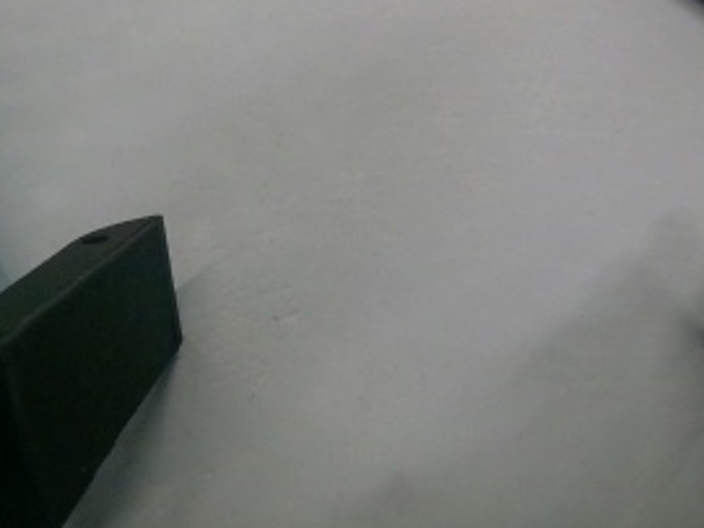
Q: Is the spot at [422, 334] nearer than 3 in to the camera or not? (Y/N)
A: N
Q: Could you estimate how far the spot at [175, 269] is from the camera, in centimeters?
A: It's about 10.5 cm away.
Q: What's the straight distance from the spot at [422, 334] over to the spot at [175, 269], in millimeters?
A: Looks like 46 mm.
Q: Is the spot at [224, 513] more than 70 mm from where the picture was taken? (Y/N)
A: Y
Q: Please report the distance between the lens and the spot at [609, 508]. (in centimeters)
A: That's 8.3 cm.
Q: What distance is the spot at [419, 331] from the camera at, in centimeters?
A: About 9.7 cm.
